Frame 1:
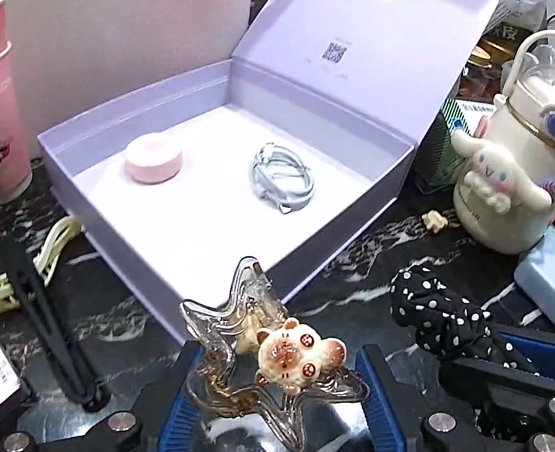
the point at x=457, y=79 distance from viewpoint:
10.6 inches
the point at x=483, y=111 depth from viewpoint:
12.1 inches
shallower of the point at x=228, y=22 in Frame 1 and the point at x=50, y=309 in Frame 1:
The point at x=50, y=309 in Frame 1
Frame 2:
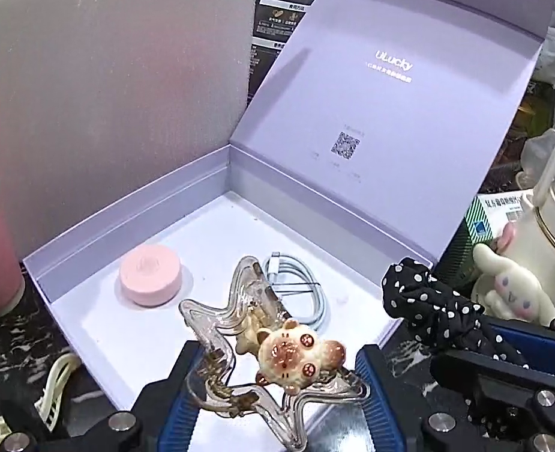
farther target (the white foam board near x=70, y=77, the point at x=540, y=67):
The point at x=540, y=67
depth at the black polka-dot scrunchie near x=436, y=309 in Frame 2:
5.1 inches
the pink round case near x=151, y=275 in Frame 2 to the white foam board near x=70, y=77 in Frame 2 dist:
6.7 inches
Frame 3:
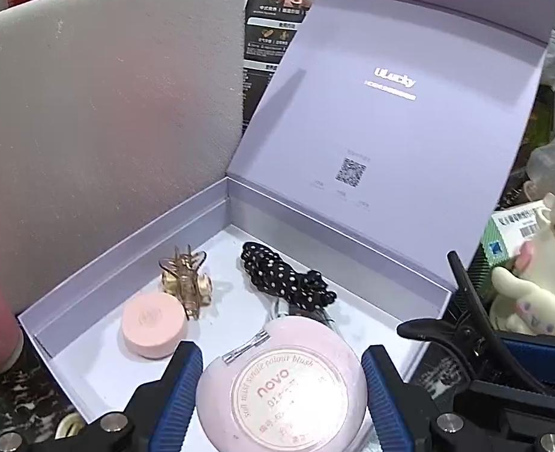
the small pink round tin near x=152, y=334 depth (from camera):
9.6 inches
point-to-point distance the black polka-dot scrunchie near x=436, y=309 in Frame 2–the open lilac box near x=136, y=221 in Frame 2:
10.1 inches
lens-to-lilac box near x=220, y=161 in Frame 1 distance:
12.9 inches
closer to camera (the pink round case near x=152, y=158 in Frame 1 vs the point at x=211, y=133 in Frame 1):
The pink round case near x=152, y=158 in Frame 1
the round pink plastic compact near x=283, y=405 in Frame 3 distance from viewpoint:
3.9 inches
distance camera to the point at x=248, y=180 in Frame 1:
12.4 inches
